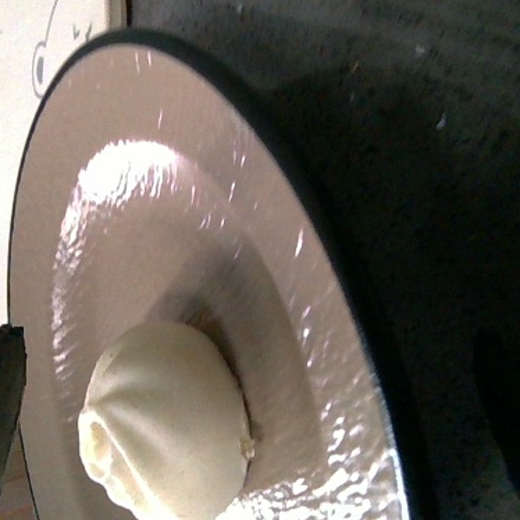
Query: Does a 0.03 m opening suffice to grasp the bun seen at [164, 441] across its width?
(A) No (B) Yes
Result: (A) No
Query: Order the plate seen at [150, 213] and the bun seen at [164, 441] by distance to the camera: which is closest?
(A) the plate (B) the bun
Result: (B) the bun
